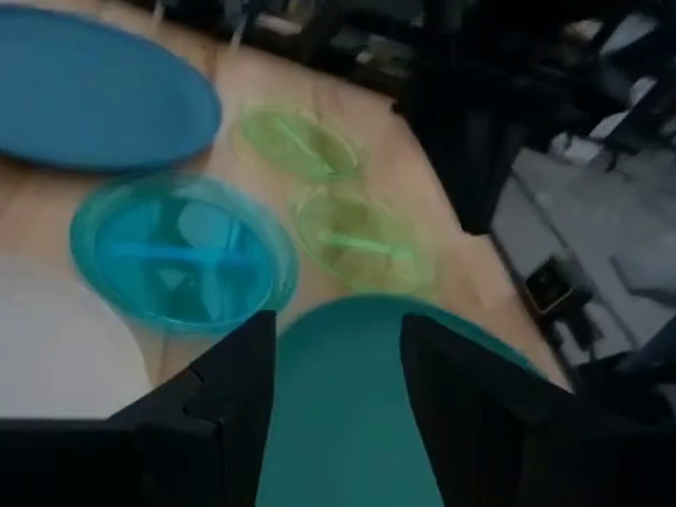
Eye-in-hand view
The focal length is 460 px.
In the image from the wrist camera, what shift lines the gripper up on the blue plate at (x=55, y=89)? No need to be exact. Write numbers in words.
left: twenty-three centimetres, up: six centimetres
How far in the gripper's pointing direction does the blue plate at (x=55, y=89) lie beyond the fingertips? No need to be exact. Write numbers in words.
thirty-three centimetres
